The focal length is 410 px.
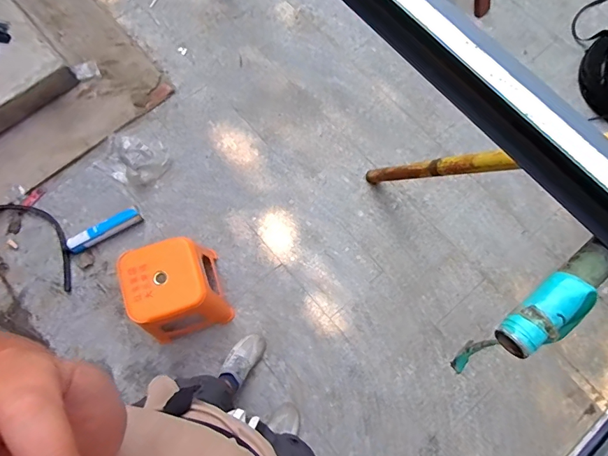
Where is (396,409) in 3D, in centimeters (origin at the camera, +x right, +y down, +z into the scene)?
(34.4, 67.6, 148.0)

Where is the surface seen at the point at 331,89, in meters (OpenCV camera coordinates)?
(0.131, -0.646, 1.935)

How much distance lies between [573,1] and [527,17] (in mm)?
296

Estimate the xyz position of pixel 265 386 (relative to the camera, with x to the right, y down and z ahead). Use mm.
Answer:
(-141, 592, 1496)

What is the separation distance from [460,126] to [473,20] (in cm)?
61.8

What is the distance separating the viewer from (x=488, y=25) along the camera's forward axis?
6.685 feet

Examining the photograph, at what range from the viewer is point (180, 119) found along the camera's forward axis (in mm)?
1878

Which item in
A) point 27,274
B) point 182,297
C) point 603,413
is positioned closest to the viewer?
point 182,297

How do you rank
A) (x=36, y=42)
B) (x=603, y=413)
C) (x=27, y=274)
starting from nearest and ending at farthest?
1. (x=603, y=413)
2. (x=27, y=274)
3. (x=36, y=42)

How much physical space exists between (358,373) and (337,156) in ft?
3.003

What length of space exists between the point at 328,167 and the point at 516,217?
83.8 cm

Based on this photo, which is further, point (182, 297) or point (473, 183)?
point (473, 183)

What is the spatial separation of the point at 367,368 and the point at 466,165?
83.3 cm

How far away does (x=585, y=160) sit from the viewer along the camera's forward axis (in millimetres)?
517

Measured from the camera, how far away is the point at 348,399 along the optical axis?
1490 millimetres

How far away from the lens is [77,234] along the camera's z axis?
5.447ft

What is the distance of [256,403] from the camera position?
4.831 ft

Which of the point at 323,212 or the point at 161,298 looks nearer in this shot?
the point at 161,298

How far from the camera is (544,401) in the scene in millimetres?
1485

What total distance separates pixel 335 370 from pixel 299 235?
55.1 cm

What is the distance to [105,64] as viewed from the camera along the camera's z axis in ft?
6.368

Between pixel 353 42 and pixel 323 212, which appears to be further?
pixel 353 42

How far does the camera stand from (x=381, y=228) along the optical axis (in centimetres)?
170.0
